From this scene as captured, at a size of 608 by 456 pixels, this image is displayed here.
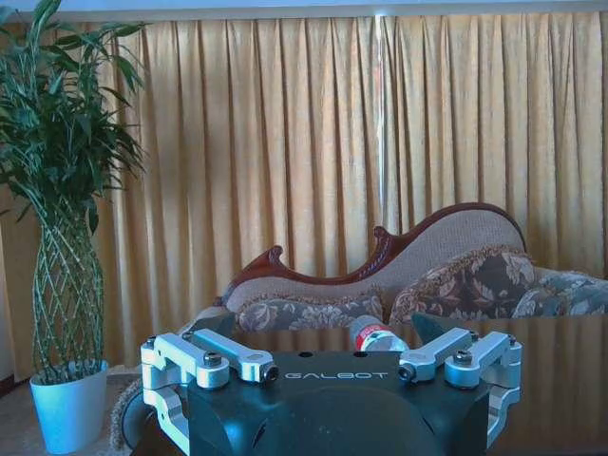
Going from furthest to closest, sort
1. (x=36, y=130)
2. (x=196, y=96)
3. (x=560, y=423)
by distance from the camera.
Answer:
(x=196, y=96), (x=36, y=130), (x=560, y=423)

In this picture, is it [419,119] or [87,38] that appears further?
[419,119]

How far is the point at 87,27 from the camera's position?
2338 mm

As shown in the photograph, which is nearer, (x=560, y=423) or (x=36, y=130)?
(x=560, y=423)

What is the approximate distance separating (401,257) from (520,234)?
0.67 m

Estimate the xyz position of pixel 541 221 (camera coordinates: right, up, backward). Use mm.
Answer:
(1669, 78, -2618)

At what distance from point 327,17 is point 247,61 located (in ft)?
1.98

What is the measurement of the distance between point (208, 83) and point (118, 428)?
2080mm

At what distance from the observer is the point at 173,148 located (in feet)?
8.09

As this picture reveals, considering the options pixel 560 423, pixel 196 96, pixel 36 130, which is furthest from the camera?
pixel 196 96

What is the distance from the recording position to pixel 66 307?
5.880ft

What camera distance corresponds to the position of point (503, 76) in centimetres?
256.7

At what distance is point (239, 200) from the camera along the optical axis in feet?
8.25

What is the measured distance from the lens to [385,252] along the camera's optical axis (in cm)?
203.3

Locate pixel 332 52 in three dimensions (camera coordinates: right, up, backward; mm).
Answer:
(179, 1201, -2484)

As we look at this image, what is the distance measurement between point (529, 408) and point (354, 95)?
7.607 ft

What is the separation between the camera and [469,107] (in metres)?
2.58

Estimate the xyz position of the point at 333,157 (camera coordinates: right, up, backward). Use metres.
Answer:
(0.193, 0.507, -2.511)

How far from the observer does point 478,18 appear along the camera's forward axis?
100.29 inches

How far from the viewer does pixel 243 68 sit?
8.079 feet

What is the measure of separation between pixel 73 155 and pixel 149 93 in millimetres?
910

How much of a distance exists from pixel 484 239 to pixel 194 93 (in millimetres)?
1984
